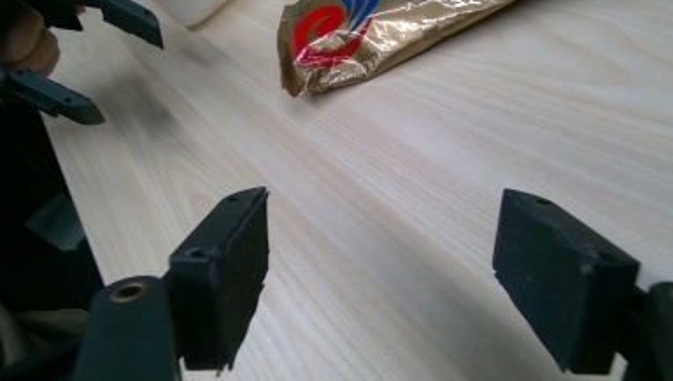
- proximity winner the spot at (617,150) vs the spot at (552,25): the spot at (617,150)
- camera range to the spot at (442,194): 16.4 cm
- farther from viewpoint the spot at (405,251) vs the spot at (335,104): the spot at (335,104)
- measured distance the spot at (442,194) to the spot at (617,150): 6.8 cm
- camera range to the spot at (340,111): 21.2 cm
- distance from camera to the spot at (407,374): 13.6 cm
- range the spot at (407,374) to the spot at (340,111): 13.5 cm
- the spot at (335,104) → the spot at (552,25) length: 11.6 cm
